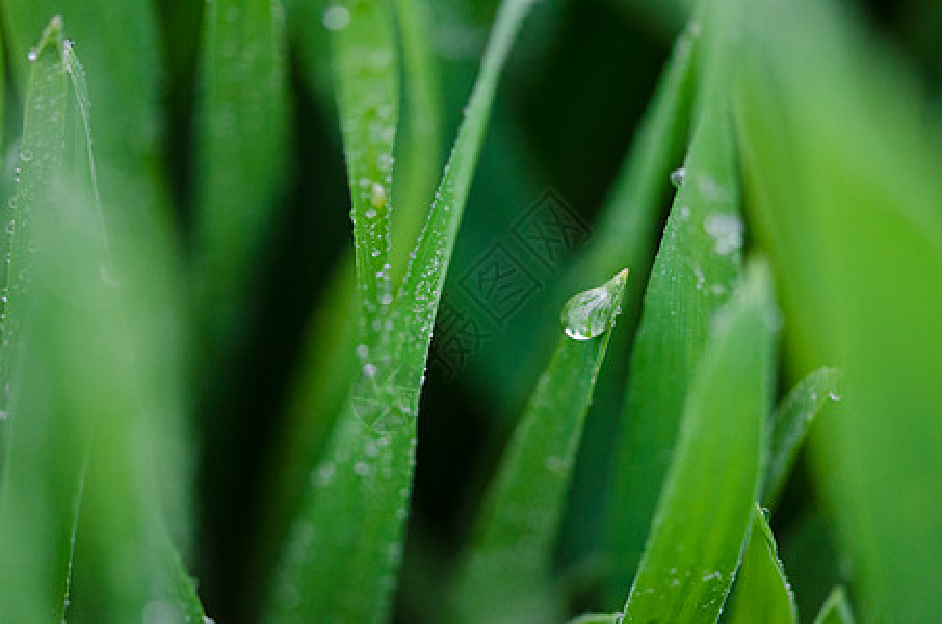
Relative to the camera, is the overlapping grass blade at (x=676, y=321) farther off than the spot at pixel (x=300, y=225)? no
Determine whether the tiny water bead at (x=593, y=308) is located at a distance greater than 0.2 m from the camera. no
Less than 0.077 m from the camera: is that where the spot at pixel (x=385, y=437) is? no
What's the straight distance from the overlapping grass blade at (x=676, y=321) over to the tiny water bead at (x=593, y=308)? around 0.006 m
Which has the lower depth value, the spot at pixel (x=138, y=256) or the spot at pixel (x=560, y=127)? the spot at pixel (x=138, y=256)
